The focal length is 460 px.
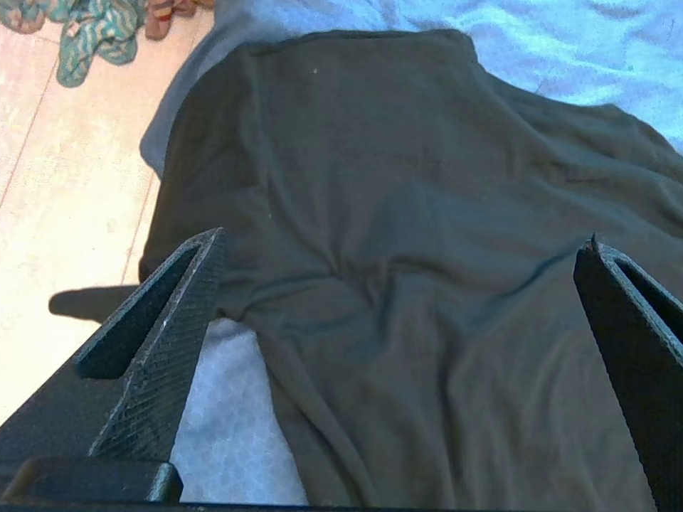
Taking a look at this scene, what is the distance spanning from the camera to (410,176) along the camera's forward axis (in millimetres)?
319

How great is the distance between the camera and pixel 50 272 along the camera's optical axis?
764 mm

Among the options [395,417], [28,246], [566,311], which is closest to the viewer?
[395,417]

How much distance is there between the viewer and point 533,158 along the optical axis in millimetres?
361

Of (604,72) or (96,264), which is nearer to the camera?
(604,72)

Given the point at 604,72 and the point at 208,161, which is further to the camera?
the point at 604,72

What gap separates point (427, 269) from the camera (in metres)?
0.307

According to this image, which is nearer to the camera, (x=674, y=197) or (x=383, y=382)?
(x=383, y=382)

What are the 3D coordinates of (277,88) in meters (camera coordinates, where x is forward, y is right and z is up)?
(0.303, -0.041, 0.108)

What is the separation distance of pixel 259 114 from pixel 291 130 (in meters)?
0.023

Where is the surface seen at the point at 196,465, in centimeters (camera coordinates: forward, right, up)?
(24.7, -7.7, -11.2)

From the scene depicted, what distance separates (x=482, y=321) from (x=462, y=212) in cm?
7.9

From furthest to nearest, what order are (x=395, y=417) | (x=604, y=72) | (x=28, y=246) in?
(x=28, y=246)
(x=604, y=72)
(x=395, y=417)

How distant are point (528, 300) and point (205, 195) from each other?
235 millimetres

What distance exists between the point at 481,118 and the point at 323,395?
23.4 centimetres

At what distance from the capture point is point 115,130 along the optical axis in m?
0.847

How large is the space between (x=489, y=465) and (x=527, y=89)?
0.983ft

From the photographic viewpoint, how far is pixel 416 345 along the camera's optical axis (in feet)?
0.945

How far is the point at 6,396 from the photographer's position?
709 mm

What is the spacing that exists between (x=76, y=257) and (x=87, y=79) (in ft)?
1.074

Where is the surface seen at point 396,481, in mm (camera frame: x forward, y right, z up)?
(261, 32, -130)

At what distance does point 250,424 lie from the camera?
25.3cm

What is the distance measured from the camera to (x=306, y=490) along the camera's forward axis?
0.248m
